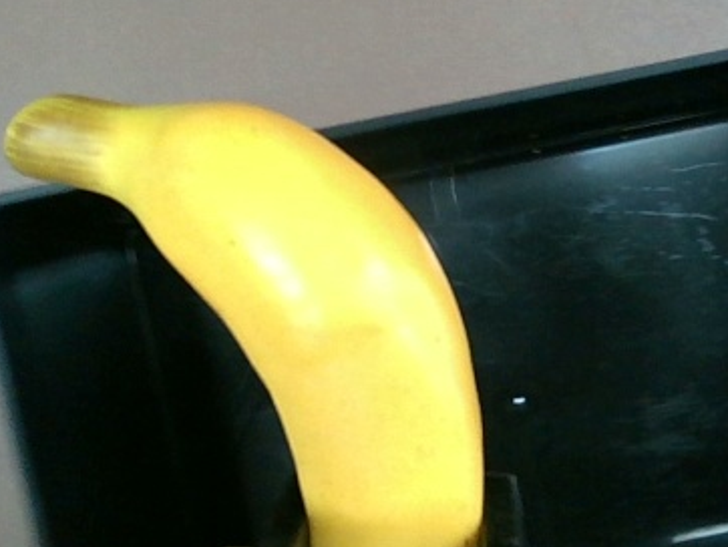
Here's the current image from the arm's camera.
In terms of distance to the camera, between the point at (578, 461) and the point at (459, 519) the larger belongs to the point at (578, 461).
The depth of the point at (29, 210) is 253 mm.
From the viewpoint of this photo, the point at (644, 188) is 322 mm away.
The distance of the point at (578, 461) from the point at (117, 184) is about 248 mm.
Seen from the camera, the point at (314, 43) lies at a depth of 334 mm.
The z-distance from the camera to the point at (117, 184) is 152 mm.
